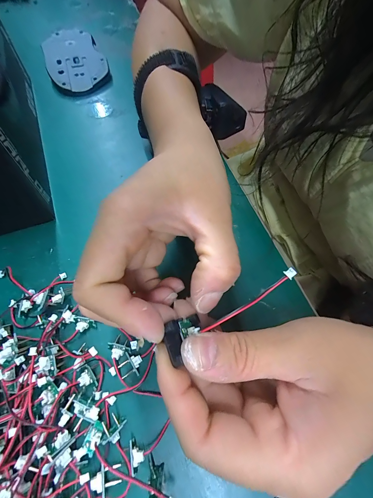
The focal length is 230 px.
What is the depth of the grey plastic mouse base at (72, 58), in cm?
29.9
